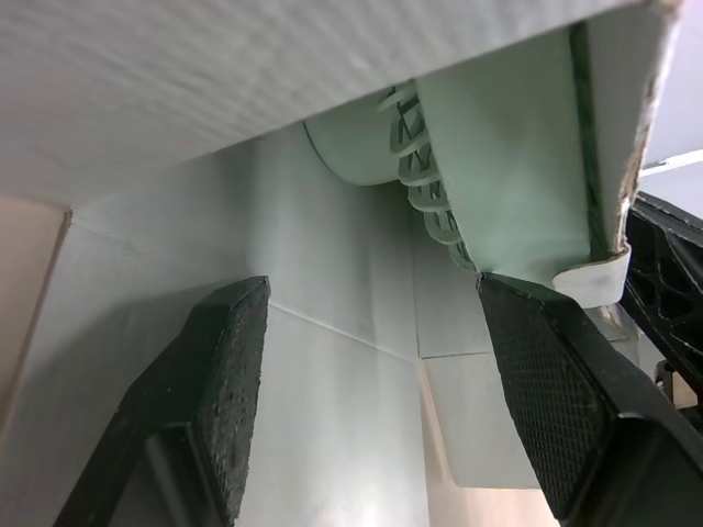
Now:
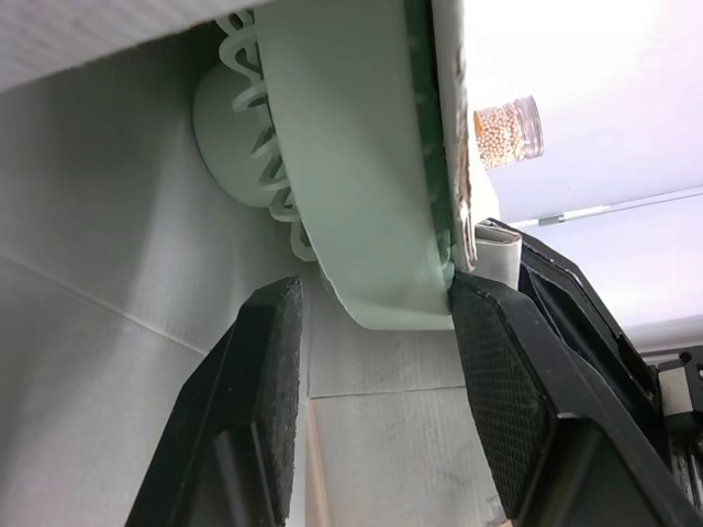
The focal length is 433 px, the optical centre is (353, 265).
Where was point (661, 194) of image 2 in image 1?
out of view
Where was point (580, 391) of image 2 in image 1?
on the gripper
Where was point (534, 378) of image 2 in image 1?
on the gripper
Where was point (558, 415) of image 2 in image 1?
on the gripper
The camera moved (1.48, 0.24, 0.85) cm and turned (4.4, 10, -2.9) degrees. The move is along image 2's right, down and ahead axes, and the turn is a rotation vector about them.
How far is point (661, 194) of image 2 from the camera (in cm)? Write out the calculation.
In image 1: out of view, so can't triangulate
Depth ~ 87.5 cm
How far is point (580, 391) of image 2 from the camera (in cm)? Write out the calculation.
In image 1: it moves with the camera, so can't triangulate
Depth ~ 5.9 cm
